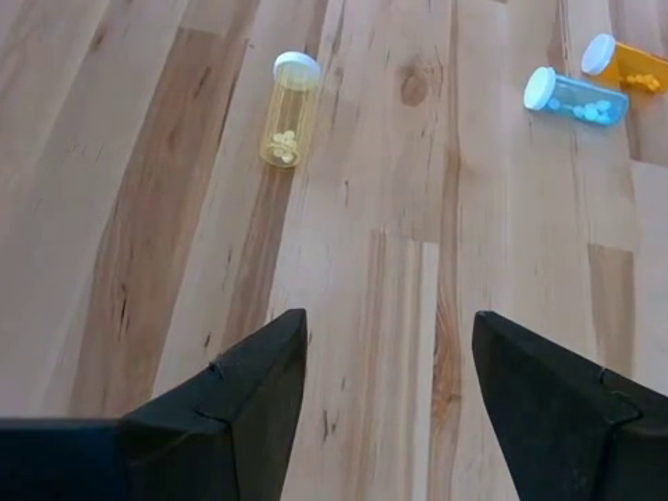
Question: relative position of the blue bottle at [575, 96] wrt fingertips in gripper coords
[millimeters] Answer in a sentence.
Answer: Move the gripper 131 mm right, 52 mm up and 215 mm forward.

Question: Identify whether the yellow bottle at [288, 107] is left or right of the gripper in the image. Tell me briefly.
Answer: Left, that's it.

Question: Project the fingertip-to-yellow bottle at [288, 107] vector onto the approach axis: how long is it, in millimeters? Tell me briefly.
Answer: 187 mm or so.

Question: Tell me whether the hand should shift up or down, as the wrist camera sees it, to point at the yellow bottle at [288, 107]. Answer in a sentence.
Answer: Move up in the image.

